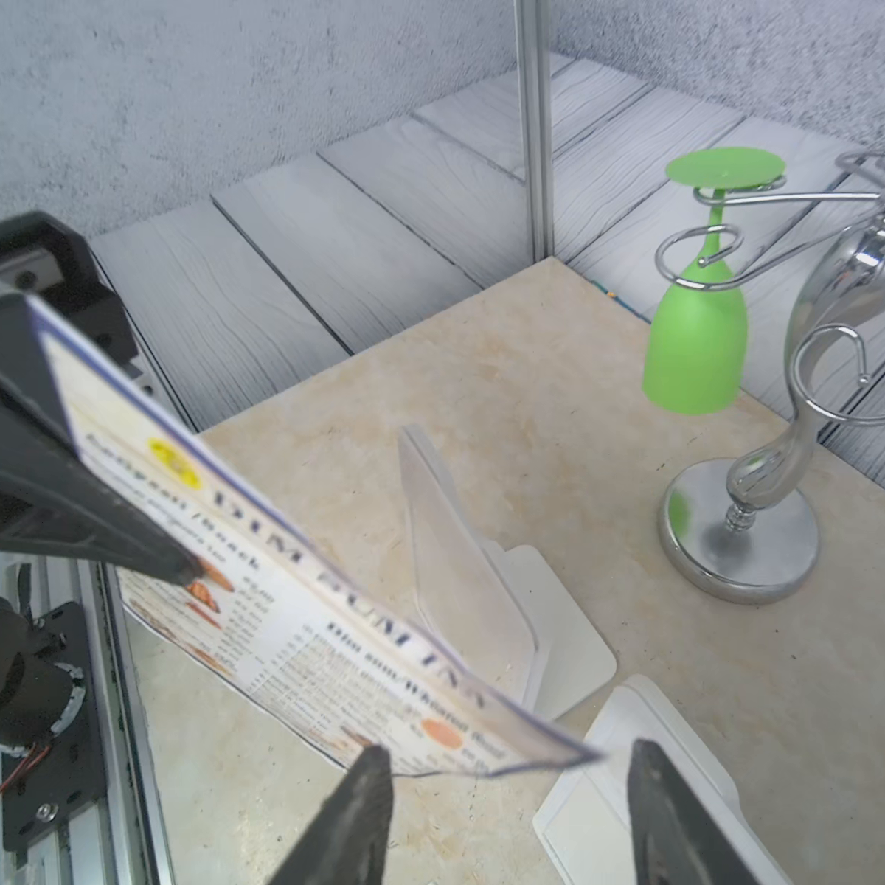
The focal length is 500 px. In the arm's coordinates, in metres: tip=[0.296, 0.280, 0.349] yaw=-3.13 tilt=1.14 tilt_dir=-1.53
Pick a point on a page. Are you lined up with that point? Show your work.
Page: at (273, 619)
Spot straight below the gripper: (548, 859)
Error right in the picture ≈ -0.068 m
Error up in the picture ≈ 0.035 m
Picture right, in the arm's axes = (cos(yaw), sin(yaw)) = (cos(-3.13), sin(-3.13)) = (-1.000, -0.012)
Picture up, in the arm's axes = (-sin(yaw), cos(yaw)) = (0.012, -1.000)
Move = error right × picture right + error up × picture up = -0.068 × (-1.000, -0.012) + 0.035 × (0.012, -1.000) = (0.068, -0.034) m
Target = tip + move = (0.296, 0.280) + (0.068, -0.034) = (0.364, 0.246) m
Distance to move = √(0.068² + (-0.034)²) = 0.076 m
Lined up (within 0.02 m)? 0.076 ≥ 0.02, so no
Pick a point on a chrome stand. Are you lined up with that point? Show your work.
Chrome stand: at (740, 539)
Spot straight below the gripper: (548, 859)
Error right in the picture ≈ 0.188 m
Error up in the picture ≈ 0.225 m
Picture right, in the arm's axes = (cos(yaw), sin(yaw)) = (cos(-3.13), sin(-3.13)) = (-1.000, -0.012)
Picture up, in the arm's axes = (-sin(yaw), cos(yaw)) = (0.012, -1.000)
Move = error right × picture right + error up × picture up = 0.188 × (-1.000, -0.012) + 0.225 × (0.012, -1.000) = (-0.185, -0.227) m
Target = tip + move = (0.296, 0.280) + (-0.185, -0.227) = (0.111, 0.053) m
Distance to move = √((-0.185)² + (-0.227)²) = 0.293 m
Lined up (within 0.02 m)? 0.293 ≥ 0.02, so no
